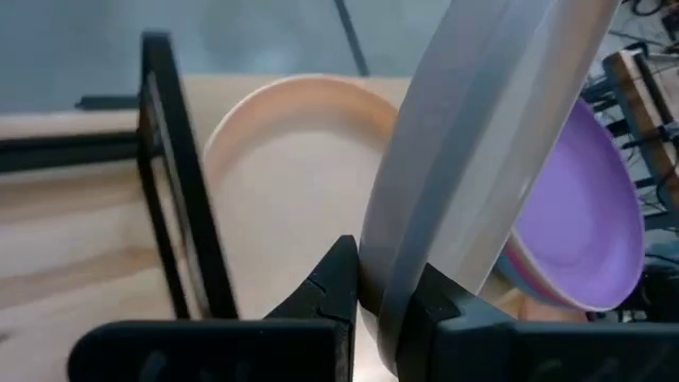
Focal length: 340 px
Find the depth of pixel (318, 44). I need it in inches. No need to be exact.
About 65 in.
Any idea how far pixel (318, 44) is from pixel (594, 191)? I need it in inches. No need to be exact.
Best guess: 60 in.
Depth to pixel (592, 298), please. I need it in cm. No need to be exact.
About 26 cm.
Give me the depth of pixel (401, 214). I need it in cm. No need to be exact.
Maybe 7 cm.
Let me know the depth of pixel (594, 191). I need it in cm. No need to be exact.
About 33 cm.
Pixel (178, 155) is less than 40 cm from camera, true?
yes
